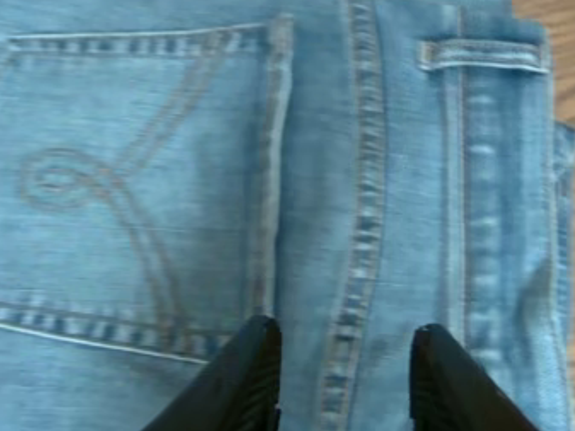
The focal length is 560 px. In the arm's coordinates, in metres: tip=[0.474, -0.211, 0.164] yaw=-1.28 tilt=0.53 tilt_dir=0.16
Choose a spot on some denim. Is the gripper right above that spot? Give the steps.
Denim: pixel (186, 147)
Going straight down, the gripper lands at: (320, 244)
Offset right in the image ≈ -0.063 m
Offset up in the image ≈ 0.044 m
Image right, in the arm's axes = (cos(yaw), sin(yaw)) = (cos(-1.28), sin(-1.28)) = (0.287, -0.958)
Image up, in the arm's axes = (-sin(yaw), cos(yaw)) = (0.958, 0.287)
Move = offset right × image right + offset up × image up = -0.063 × (0.287, -0.958) + 0.044 × (0.958, 0.287) = (0.024, 0.073) m
New position = tip + move = (0.474, -0.211) + (0.024, 0.073) = (0.498, -0.138) m
Length of the move = √(0.024² + 0.073²) = 0.077 m
Lined up (within 0.02 m)? 0.077 ≥ 0.02, so no
